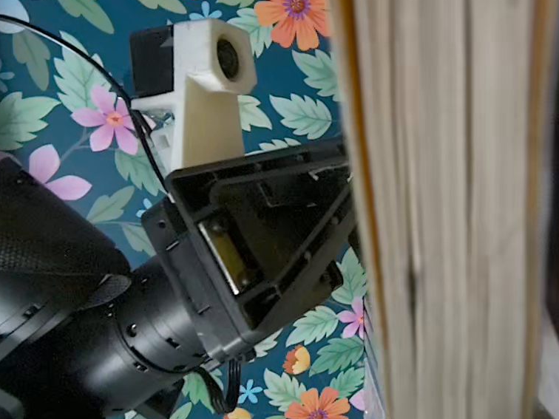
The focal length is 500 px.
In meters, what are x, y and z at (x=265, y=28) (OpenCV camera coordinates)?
(-0.010, -0.188, 0.578)

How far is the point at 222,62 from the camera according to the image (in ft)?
0.857

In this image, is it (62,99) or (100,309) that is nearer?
(100,309)

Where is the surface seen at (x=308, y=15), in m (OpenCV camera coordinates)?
(0.035, -0.204, 0.571)

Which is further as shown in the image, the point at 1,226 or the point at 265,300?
the point at 1,226

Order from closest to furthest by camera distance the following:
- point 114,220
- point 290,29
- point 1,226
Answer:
point 1,226 < point 290,29 < point 114,220

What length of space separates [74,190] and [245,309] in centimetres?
48.2

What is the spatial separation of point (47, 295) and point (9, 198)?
0.143 ft

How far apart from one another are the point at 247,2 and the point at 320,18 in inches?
3.04

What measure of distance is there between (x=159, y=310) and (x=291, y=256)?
3.57 inches

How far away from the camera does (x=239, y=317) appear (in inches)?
7.54

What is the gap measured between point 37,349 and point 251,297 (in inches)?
5.69

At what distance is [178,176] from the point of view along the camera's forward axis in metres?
0.202

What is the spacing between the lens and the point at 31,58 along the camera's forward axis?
589 mm

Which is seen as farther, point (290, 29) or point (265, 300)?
point (290, 29)

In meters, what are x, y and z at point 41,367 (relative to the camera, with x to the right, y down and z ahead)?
(-0.104, 0.069, 0.292)

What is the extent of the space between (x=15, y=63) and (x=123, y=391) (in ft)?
1.349

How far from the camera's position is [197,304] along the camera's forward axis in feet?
0.688

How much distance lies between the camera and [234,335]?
0.197 m

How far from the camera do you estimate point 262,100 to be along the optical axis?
604 millimetres

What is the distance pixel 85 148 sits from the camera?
24.35 inches

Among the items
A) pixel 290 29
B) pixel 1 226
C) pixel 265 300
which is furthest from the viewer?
pixel 290 29

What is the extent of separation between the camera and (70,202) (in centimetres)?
63.5
